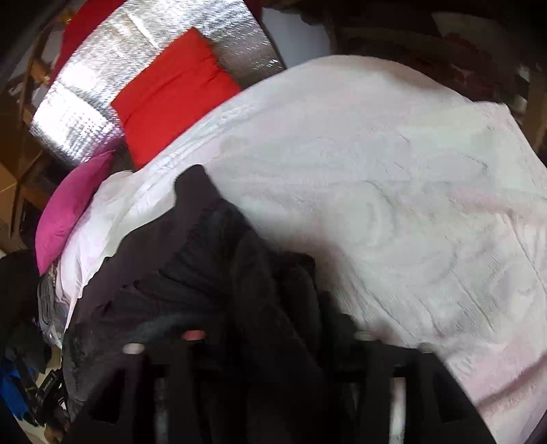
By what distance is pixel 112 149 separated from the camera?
0.63 meters

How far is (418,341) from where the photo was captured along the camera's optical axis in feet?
0.29

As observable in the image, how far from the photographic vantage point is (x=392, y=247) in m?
0.12

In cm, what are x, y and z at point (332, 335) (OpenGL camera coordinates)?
(2.4, -4.1, -8.1)

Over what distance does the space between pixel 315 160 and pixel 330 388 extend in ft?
0.56

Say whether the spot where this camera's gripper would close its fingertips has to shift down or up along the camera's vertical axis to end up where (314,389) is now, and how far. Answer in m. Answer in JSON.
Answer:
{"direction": "down", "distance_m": 0.027}

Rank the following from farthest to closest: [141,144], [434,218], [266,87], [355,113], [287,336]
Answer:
[141,144] > [266,87] > [355,113] > [434,218] > [287,336]

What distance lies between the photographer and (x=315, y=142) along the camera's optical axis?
0.19m

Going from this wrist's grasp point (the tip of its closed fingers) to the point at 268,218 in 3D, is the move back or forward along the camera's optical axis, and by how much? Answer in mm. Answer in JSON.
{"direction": "forward", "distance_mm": 39}

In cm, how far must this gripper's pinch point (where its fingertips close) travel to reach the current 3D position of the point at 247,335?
3.8

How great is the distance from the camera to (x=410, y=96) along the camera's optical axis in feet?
0.56

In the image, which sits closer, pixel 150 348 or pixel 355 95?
pixel 150 348

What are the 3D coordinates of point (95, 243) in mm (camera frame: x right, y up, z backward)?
(-439, -9, -373)

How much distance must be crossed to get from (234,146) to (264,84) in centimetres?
24.2

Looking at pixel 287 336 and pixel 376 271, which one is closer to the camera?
pixel 287 336

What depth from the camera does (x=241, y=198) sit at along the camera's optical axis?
195mm

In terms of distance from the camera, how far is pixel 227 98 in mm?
462

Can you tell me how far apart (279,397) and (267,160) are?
0.660 ft

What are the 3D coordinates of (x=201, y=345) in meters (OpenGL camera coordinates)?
(-0.031, -0.044, -0.076)

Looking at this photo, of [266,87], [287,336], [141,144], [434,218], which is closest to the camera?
[287,336]

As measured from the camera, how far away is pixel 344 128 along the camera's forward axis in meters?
0.18

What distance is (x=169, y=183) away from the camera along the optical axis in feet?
0.96

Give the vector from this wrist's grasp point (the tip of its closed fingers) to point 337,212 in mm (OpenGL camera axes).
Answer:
(43, 56, -16)

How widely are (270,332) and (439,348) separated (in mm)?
97

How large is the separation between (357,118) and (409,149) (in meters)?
0.07

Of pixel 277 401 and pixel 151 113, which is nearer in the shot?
pixel 277 401

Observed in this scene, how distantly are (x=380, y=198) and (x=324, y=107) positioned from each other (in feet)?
0.51
